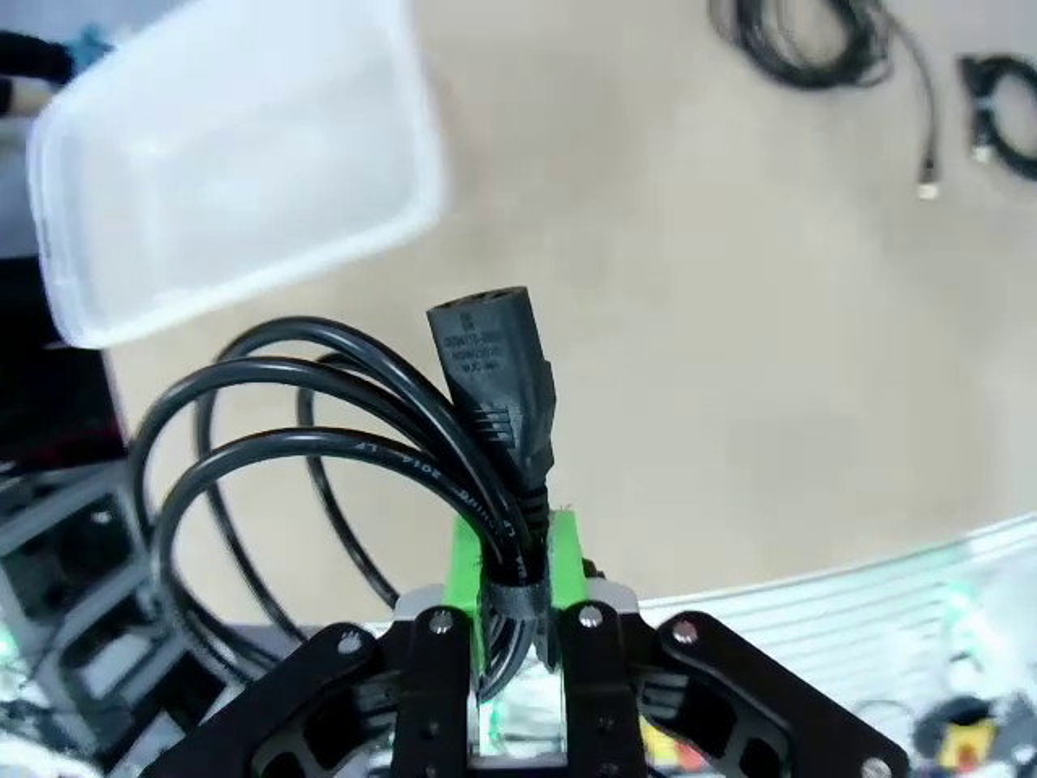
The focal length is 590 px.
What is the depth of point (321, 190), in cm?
42.6
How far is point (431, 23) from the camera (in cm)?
39.1
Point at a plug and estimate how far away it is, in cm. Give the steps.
Pixel: (490, 365)
Endpoints: (468, 427), (555, 400)
Span in pixels = sqrt((555 - 468)**2 + (427 - 400)**2) = 91 px
Actual span ~ 2.2 cm
Depth = focal length * actual span / span in pixels = 590 * 2.2 / 91 = 14.3 cm
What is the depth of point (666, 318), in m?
0.43
